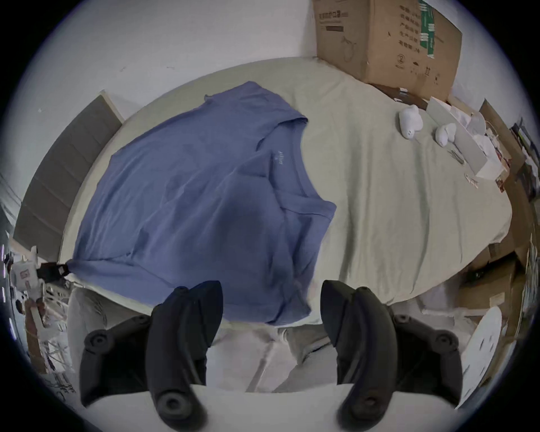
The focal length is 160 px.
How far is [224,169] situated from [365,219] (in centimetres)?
20.1

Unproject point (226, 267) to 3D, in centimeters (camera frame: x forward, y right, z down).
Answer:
(18.2, -5.2, 6.1)

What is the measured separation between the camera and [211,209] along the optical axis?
20.6 centimetres

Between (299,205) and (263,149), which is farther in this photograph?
(263,149)

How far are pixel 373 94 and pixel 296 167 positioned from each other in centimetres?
40.9

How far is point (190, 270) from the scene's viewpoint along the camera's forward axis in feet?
0.606

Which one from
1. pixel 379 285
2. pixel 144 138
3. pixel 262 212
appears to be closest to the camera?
pixel 379 285

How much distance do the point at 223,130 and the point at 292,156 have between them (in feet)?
0.529

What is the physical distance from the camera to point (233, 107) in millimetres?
326

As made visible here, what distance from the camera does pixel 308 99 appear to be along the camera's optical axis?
0.302 meters

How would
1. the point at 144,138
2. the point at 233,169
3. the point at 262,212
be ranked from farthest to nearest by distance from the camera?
the point at 144,138, the point at 233,169, the point at 262,212

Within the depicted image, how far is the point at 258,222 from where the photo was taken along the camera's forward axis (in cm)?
19.5

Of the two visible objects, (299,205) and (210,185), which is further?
(210,185)

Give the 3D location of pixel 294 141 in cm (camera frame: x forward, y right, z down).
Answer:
(23.3, 3.8, -11.8)

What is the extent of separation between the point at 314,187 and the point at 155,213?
22.9cm

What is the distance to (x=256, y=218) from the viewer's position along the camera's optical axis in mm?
197

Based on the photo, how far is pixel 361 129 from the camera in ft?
0.777

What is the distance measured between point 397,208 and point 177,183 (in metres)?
0.327

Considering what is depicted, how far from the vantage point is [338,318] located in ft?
0.280

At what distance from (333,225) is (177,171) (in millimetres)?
261

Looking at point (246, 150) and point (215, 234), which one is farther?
point (246, 150)

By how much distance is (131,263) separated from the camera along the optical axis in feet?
0.583

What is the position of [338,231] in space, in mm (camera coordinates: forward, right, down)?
(163, 75, 16)
